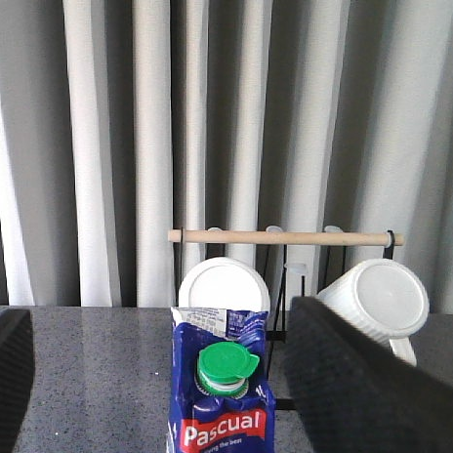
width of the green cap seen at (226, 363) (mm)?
31 mm.
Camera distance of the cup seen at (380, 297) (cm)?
44.8 cm.
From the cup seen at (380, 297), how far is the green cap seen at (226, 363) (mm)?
236 mm.
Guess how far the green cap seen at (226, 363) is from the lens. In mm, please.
278 mm.
